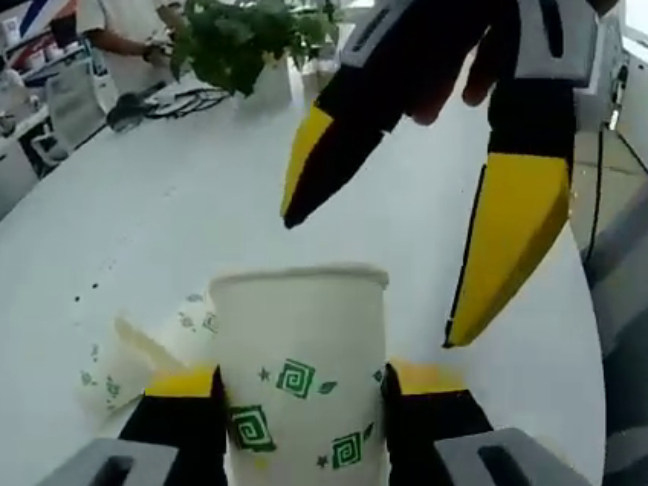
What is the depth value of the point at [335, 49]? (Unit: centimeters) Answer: About 66.4 centimeters
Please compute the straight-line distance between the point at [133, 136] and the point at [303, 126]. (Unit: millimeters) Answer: About 818 millimeters
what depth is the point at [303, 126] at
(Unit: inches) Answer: About 5.2 inches
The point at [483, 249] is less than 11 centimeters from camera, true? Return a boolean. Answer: True
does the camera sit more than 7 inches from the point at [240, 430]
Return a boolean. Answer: False
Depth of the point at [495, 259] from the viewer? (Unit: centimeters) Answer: About 6.8 centimeters
